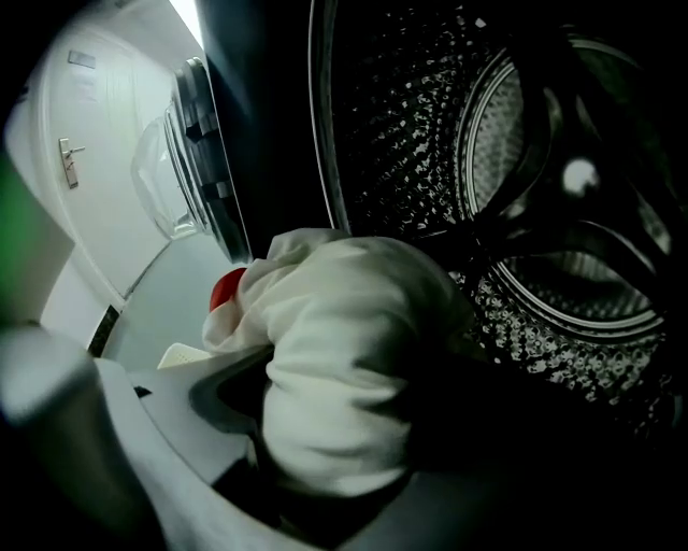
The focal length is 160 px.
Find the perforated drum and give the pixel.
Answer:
(430, 139)

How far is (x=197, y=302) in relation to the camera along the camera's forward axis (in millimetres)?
565

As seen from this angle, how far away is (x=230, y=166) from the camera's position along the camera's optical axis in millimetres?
121

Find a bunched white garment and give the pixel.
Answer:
(344,354)

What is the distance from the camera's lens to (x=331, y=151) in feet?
0.45

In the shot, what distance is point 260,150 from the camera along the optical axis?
0.12 m

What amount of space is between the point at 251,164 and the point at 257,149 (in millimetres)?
15

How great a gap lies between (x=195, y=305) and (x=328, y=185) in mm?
795

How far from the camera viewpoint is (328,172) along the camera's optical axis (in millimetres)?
144

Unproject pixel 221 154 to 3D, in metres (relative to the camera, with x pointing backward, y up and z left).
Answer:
(-0.131, 0.129, 0.136)

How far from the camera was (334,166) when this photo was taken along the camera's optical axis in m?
0.14

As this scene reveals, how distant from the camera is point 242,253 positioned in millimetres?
262

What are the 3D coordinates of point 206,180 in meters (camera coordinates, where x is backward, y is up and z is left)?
(-0.151, 0.114, 0.173)

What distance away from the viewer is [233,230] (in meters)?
0.22
